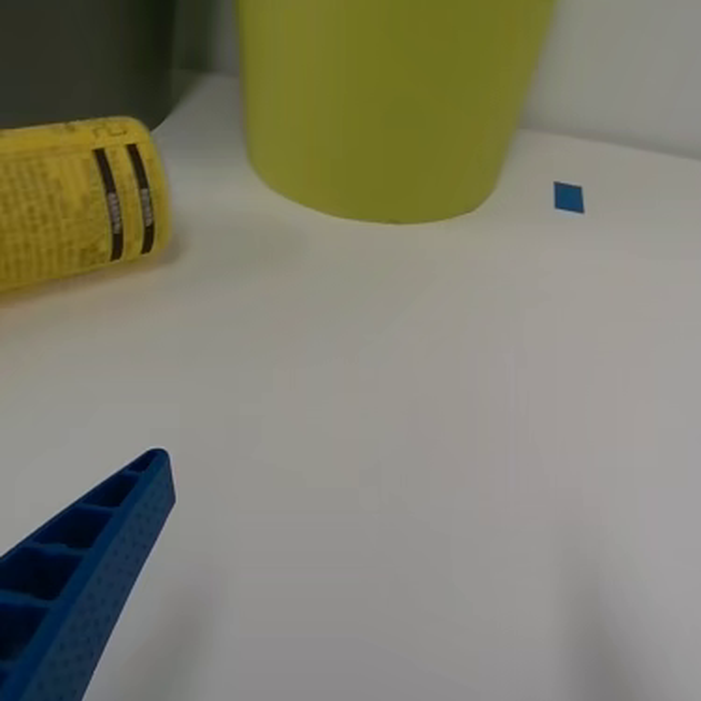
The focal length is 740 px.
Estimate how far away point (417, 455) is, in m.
0.271
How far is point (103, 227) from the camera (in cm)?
30.1
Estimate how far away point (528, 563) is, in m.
0.240
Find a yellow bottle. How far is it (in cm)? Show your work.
Position in the image: (57, 200)
Opposite edges: (69, 124), (88, 270)
Apparent size = √((88 − 69)² + (270 − 124)²) = 147 px
Physical size ≈ 6.2 cm
Distance from the camera = focal length × physical size / apparent size = 740 × 6.2 / 147 = 31.2 cm
